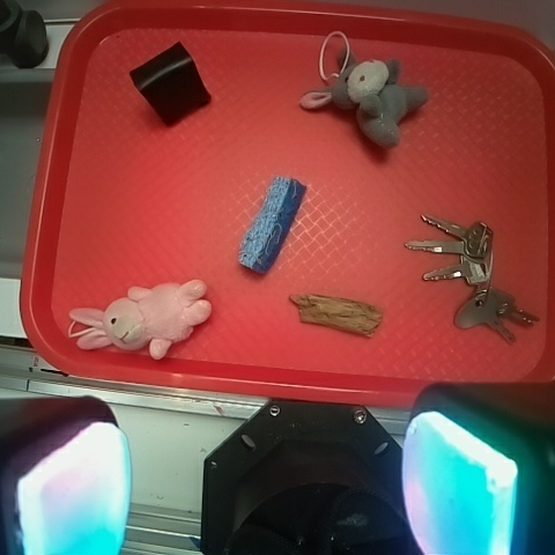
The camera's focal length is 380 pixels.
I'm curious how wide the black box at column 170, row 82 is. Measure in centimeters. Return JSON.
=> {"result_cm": 4.2}
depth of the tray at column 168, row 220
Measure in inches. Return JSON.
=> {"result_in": 11.5}
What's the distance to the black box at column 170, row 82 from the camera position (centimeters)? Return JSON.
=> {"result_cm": 26.1}
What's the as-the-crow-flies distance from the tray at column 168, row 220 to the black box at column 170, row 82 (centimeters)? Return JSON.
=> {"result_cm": 9.7}
